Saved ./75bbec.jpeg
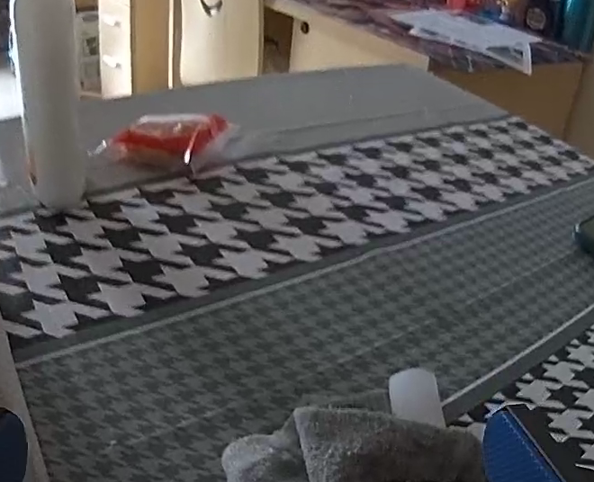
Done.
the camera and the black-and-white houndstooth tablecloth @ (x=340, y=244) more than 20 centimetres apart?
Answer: yes
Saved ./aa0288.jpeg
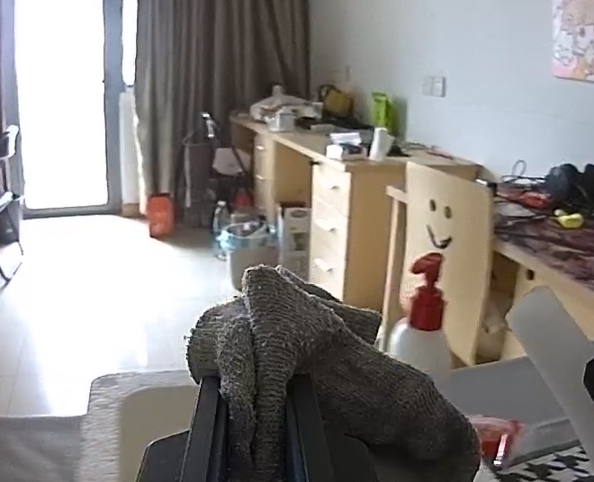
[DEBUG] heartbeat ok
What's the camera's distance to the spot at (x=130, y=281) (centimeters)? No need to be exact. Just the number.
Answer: 273
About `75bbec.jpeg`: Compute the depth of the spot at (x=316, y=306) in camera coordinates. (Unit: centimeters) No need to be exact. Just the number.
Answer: 29
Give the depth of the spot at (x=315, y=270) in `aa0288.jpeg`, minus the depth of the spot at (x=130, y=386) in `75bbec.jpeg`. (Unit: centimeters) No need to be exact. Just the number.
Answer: 207
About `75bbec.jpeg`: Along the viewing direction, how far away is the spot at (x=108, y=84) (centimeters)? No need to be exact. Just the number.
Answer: 202
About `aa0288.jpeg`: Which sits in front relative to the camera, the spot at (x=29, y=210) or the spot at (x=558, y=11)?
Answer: spot at (x=558, y=11)
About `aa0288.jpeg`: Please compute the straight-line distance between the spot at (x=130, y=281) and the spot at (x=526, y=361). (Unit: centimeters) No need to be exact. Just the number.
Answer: 238
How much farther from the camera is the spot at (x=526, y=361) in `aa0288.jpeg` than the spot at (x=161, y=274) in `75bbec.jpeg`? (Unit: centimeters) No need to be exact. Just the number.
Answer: 34
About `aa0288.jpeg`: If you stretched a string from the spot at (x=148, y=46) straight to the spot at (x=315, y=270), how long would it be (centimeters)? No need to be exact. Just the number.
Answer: 209
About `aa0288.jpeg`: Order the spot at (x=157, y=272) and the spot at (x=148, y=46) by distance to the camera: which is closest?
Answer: spot at (x=157, y=272)
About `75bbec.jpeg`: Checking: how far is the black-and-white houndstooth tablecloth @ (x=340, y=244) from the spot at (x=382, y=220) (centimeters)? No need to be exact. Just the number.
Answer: 4
